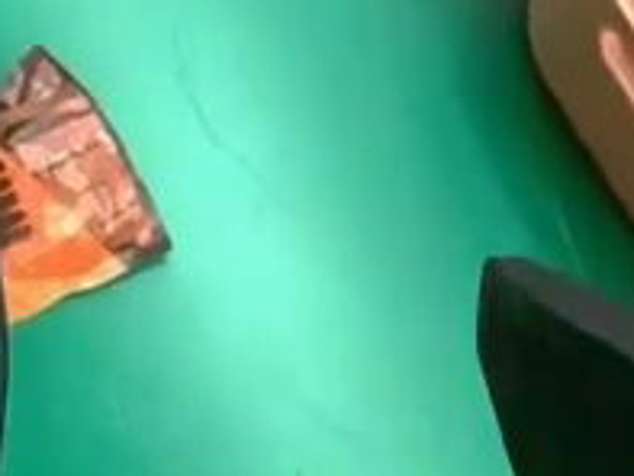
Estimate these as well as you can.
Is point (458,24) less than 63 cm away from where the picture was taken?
Yes
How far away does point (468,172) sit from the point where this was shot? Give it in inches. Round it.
14 in
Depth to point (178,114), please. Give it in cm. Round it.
34 cm
